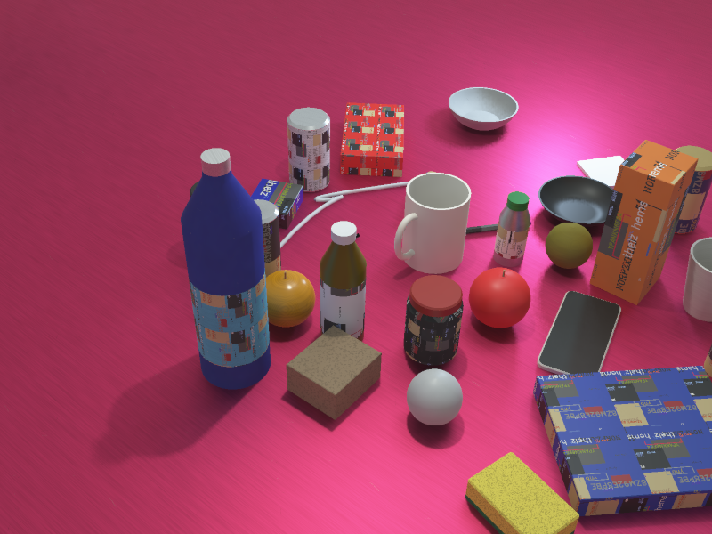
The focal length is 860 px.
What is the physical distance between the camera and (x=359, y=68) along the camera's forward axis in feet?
5.636

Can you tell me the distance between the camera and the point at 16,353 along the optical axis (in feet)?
3.611

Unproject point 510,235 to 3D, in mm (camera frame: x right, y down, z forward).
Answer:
(218, -45, 1217)

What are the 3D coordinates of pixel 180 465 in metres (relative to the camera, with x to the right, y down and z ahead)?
(-0.198, 0.224, 0.973)

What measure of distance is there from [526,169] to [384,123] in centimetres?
25.4

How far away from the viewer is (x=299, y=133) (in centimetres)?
131.3

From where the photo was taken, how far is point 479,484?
922 millimetres

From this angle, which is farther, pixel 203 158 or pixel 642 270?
pixel 642 270

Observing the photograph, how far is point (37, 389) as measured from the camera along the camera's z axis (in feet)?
3.463

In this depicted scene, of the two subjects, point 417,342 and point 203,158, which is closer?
point 203,158

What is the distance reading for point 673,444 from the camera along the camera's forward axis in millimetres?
970

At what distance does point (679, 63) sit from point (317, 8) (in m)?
0.785

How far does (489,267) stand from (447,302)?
0.228 m

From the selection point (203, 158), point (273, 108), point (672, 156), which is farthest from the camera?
point (273, 108)

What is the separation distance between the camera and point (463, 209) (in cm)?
118.1

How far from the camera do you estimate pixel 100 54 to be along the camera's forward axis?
1740mm

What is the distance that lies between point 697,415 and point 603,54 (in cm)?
99.9
